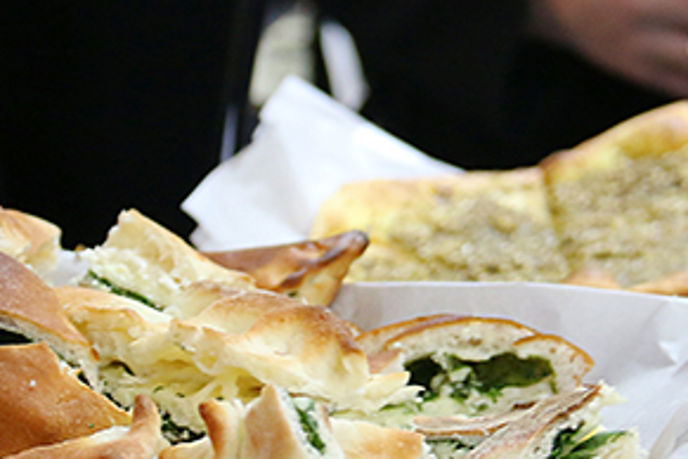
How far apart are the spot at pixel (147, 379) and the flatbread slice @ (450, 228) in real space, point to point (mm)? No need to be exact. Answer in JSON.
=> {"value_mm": 274}
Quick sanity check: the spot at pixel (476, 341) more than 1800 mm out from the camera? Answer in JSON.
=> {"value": false}
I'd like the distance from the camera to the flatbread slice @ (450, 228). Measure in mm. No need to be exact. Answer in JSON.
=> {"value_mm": 1039}
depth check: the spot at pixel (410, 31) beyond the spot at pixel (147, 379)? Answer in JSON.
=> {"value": true}
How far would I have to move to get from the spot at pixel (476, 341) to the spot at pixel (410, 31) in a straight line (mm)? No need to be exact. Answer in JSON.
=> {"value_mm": 676}
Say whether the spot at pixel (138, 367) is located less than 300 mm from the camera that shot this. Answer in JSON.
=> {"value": false}
